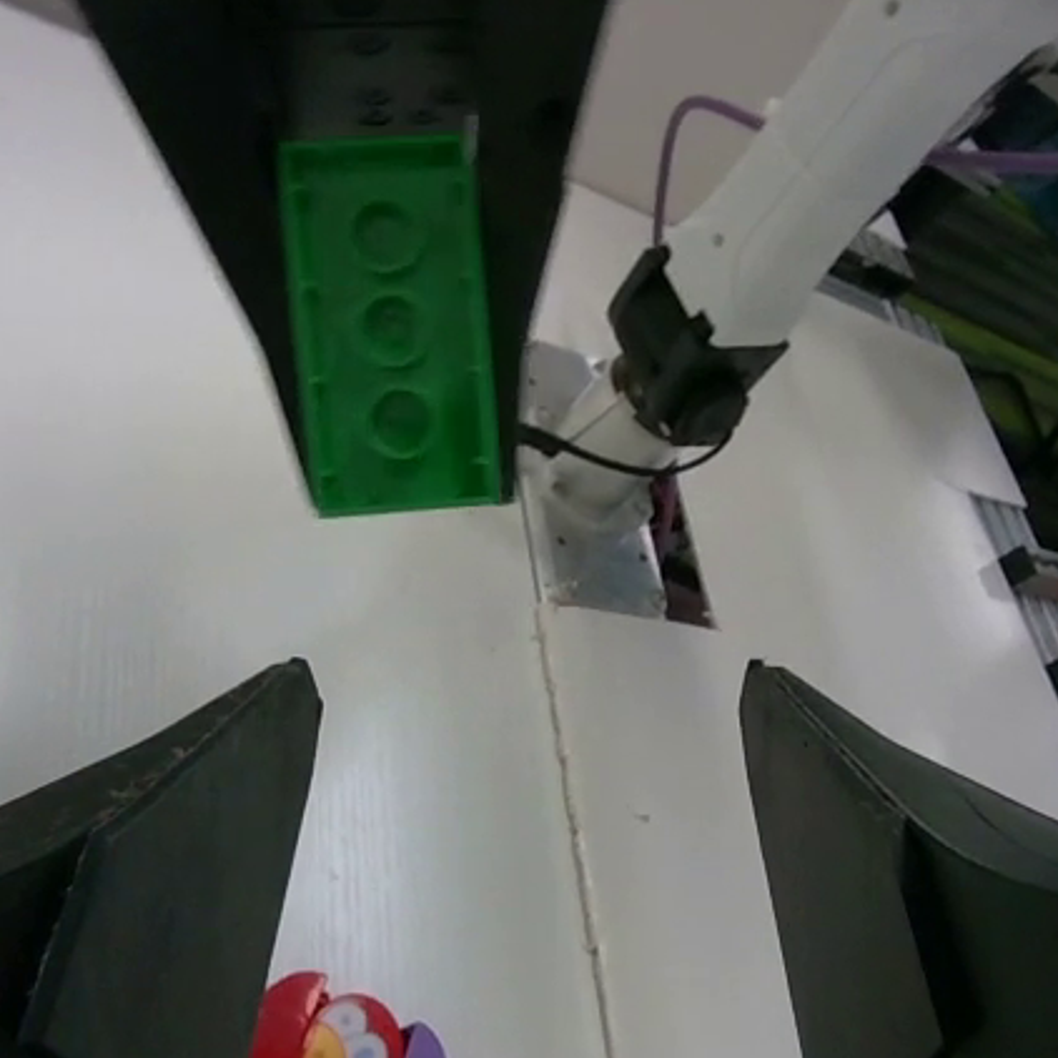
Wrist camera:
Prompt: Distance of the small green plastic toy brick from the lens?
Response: 170 mm.

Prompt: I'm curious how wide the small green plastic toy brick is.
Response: 33 mm.

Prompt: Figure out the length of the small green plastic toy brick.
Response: 63 mm.

